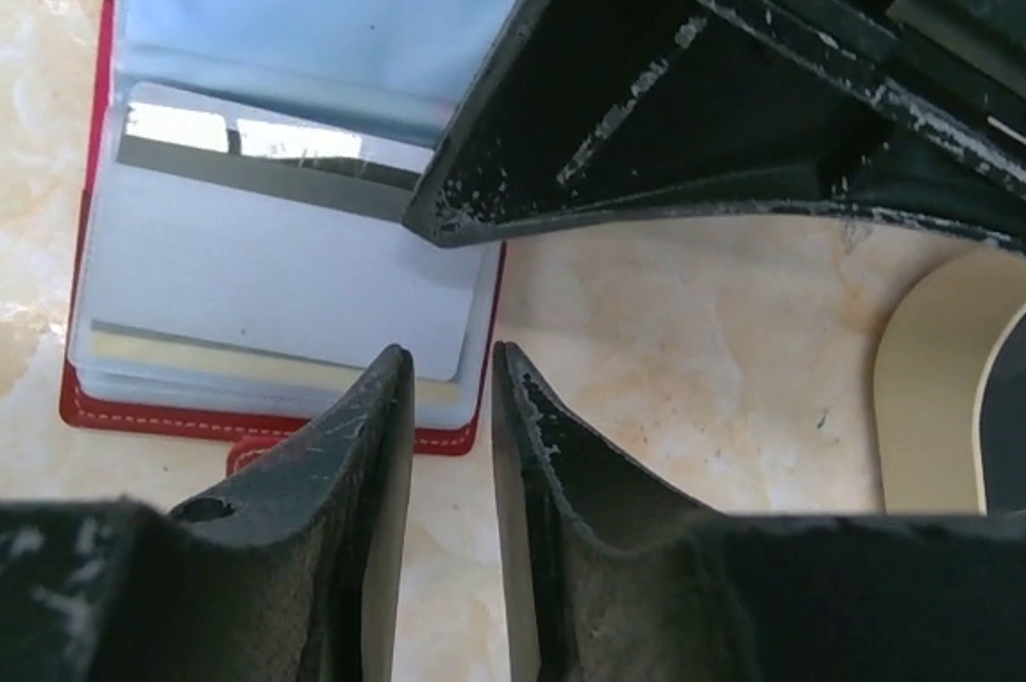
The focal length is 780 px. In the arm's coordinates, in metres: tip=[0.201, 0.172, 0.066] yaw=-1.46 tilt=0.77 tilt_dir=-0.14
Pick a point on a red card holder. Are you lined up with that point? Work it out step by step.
Red card holder: pixel (127, 422)
Going straight down, the gripper lands at: (415, 323)
Gap right in the image ≈ -0.068 m
Gap up in the image ≈ -0.025 m
Image right, in the arm's axes = (cos(yaw), sin(yaw)) = (cos(-1.46), sin(-1.46)) = (0.111, -0.994)
Image up, in the arm's axes = (-sin(yaw), cos(yaw)) = (0.994, 0.111)
Move = gap right * image right + gap up * image up = -0.068 * (0.111, -0.994) + (-0.025) * (0.994, 0.111) = (-0.032, 0.065) m
Goal = tip + move = (0.201, 0.172) + (-0.032, 0.065) = (0.169, 0.237) m
Length of the move = sqrt((-0.032)^2 + 0.065^2) = 0.072 m
Lined up (within 0.02 m)? 0.072 >= 0.02, so no
